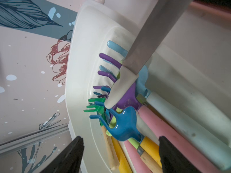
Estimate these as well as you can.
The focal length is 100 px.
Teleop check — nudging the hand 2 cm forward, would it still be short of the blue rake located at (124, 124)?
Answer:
yep
